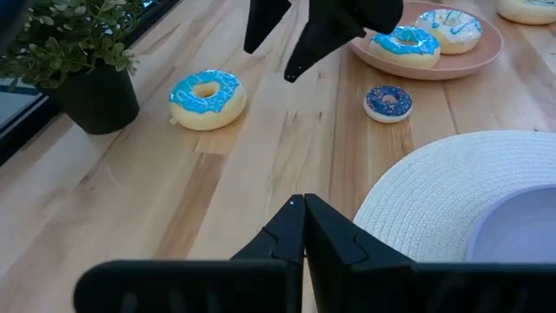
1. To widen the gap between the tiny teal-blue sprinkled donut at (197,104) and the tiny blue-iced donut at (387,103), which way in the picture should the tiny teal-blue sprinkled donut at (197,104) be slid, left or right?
Left
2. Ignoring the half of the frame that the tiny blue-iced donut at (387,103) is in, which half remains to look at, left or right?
Left
